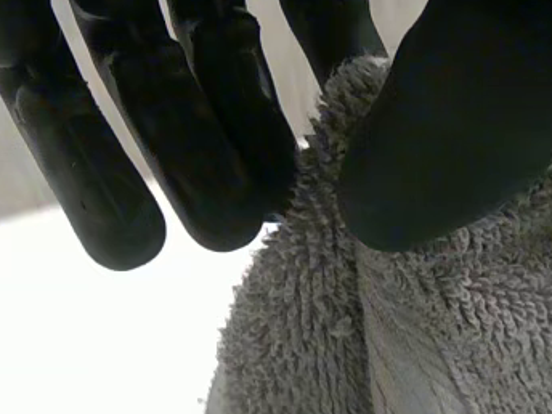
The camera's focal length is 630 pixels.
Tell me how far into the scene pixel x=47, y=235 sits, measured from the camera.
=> 0.652 m.
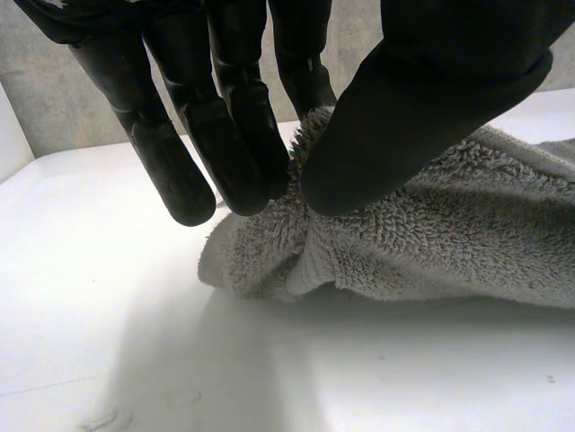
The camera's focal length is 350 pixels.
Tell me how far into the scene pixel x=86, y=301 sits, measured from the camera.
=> 0.255 m.
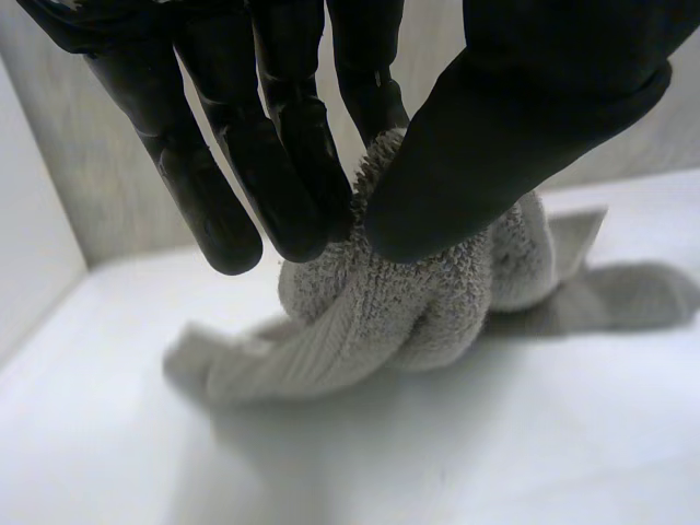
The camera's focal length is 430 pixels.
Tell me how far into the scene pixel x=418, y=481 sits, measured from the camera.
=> 0.271 m.
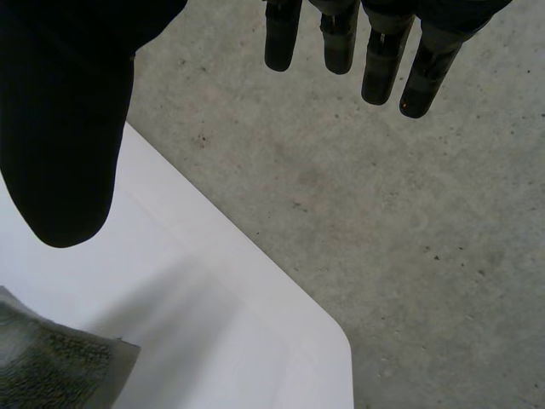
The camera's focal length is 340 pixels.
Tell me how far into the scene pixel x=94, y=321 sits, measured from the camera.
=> 0.270 m.
